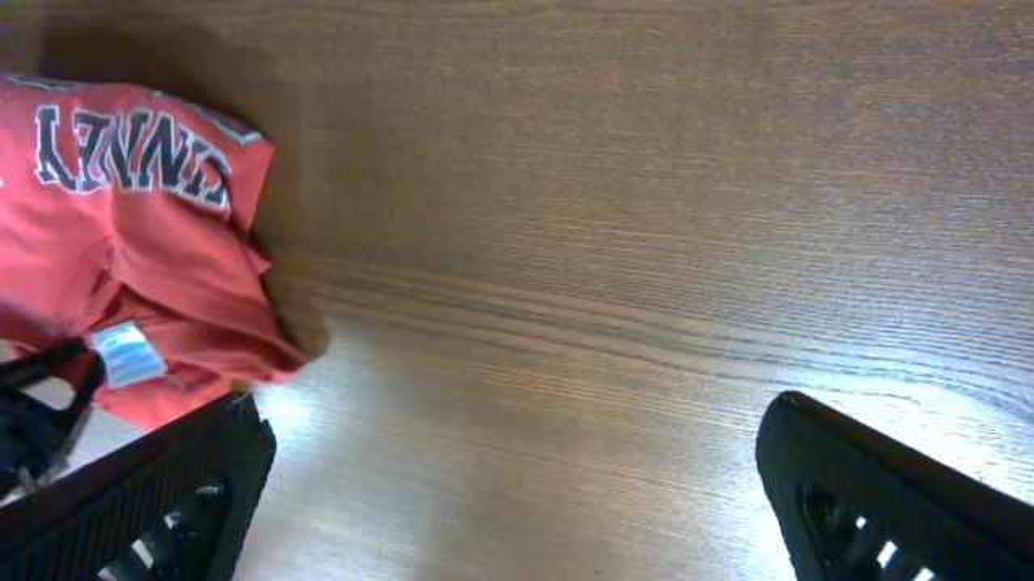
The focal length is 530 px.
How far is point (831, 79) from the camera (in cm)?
22.2
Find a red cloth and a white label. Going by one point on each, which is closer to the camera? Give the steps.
Red cloth: at (134, 171), depth: about 29.6 cm
White label: at (134, 363), depth: about 33.9 cm
Comparison: 29.6 < 33.9
Closer: red cloth
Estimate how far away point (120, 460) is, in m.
0.07
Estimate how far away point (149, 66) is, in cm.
32.3
